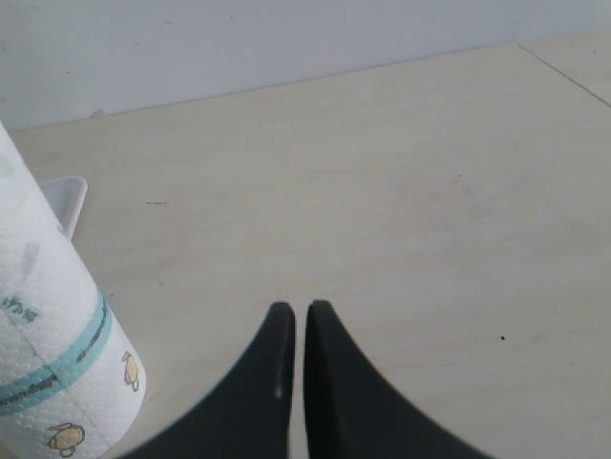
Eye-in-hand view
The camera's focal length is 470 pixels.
Between the spot at x=208, y=339 and the spot at x=296, y=203, the object deeper in the scene is the spot at x=296, y=203.
The spot at x=159, y=329 appears at a camera distance of 338mm.
The camera is separated from the spot at x=117, y=305 by 363mm.
The spot at x=57, y=108 is at a depth of 640mm.
The vector from the spot at x=159, y=329 to the spot at x=117, y=305 has a length of 48mm.
